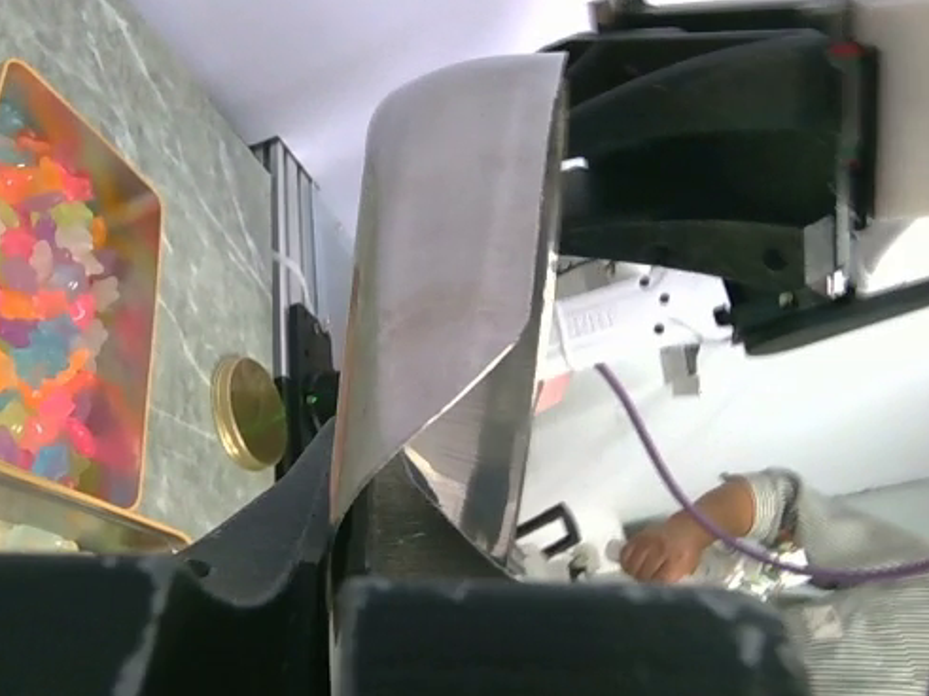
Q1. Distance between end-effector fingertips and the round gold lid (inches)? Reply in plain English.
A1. My estimate: 15.6 inches.

